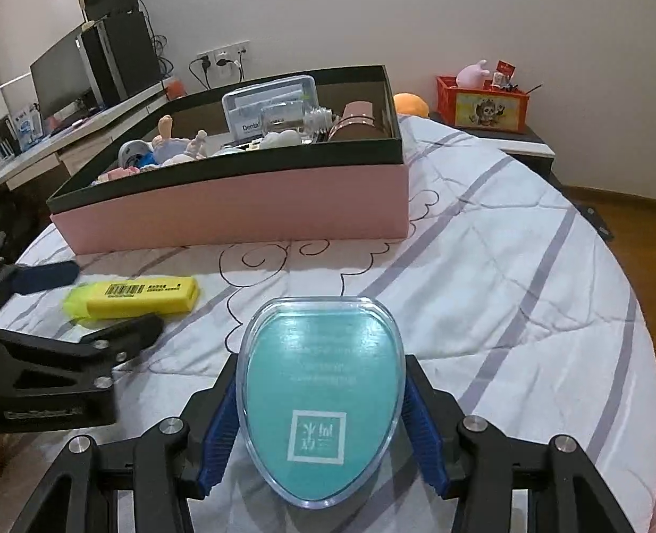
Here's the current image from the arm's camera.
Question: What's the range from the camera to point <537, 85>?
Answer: Looks like 1.030 m.

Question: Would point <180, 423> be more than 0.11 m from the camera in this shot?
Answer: no

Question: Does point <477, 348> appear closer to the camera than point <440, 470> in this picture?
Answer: no

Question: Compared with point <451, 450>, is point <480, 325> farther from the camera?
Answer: yes

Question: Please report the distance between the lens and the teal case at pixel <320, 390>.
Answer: Estimated at 0.085 m.

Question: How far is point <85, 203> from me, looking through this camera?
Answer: 0.192 m.

